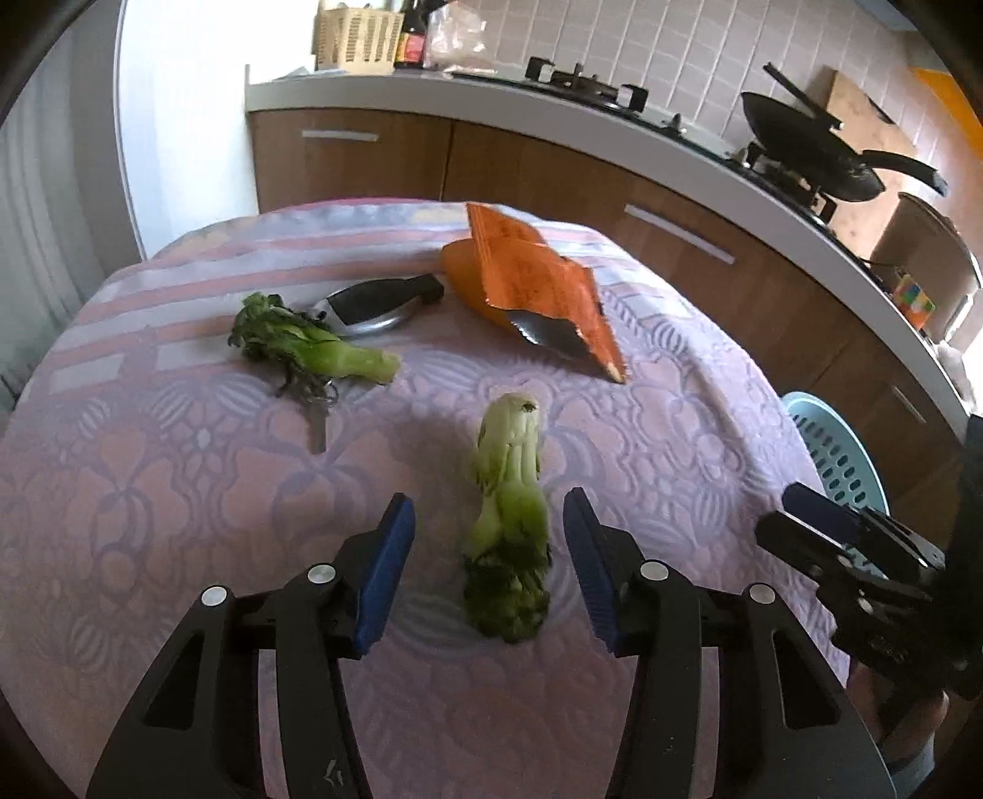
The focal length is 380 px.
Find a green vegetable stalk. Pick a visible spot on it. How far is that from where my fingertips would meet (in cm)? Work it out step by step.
Where the fingertips would meet: pixel (490, 505), depth ≈ 13.1 cm
Green vegetable stalk: pixel (507, 551), depth ≈ 11.5 cm
Ahead = object depth - fingertip depth = 11.5 - 13.1 = -1.6 cm
Right of the fingertips ≈ 0.5 cm
Down from the fingertips ≈ 1.1 cm
Distance = √(ahead² + right² + down²) = √((-1.6)² + 0.5² + 1.1²) = 2.0 cm
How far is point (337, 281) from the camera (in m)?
0.198
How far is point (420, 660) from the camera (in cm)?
10.5
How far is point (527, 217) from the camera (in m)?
0.305
